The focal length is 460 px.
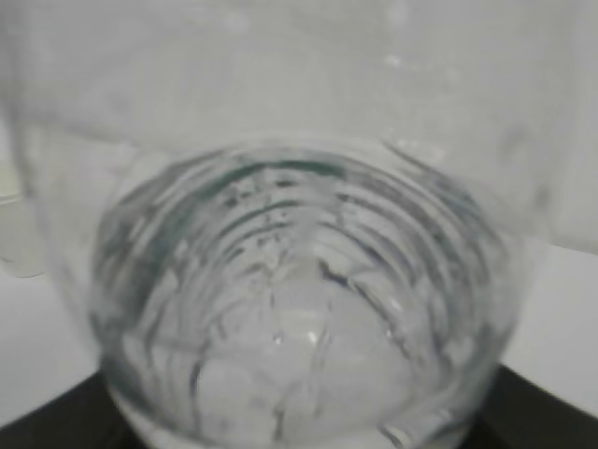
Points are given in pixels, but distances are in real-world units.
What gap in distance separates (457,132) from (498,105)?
0.044 meters

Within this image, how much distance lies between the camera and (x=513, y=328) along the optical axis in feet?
1.204

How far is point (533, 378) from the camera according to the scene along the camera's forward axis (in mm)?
334

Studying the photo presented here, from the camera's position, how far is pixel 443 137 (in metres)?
0.464

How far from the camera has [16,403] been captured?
0.306m

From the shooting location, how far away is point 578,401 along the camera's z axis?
317 millimetres

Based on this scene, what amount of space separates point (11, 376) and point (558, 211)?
1.630 feet

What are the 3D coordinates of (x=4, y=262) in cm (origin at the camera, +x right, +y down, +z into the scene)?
(-27.6, 5.1, 42.9)

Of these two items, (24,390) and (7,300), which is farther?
(7,300)

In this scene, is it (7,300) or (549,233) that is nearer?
(7,300)

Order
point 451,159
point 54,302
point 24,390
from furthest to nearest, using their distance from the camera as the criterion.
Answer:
point 451,159
point 54,302
point 24,390

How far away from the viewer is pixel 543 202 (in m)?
0.467

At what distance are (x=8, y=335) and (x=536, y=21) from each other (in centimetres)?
50.1

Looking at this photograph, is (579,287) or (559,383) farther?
(579,287)

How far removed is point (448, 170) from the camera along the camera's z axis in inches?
18.61

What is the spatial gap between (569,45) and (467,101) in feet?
0.304

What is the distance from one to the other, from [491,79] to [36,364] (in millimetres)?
447

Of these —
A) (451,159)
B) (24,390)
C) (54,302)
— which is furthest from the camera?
(451,159)

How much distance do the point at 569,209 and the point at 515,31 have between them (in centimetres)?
18.3

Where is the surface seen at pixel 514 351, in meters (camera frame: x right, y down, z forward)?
(0.163, 0.110, 0.354)

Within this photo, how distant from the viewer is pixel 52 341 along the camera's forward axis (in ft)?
1.155

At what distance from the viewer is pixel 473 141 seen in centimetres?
46.0

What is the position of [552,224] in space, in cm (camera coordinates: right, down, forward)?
(25.8, 1.7, 47.4)
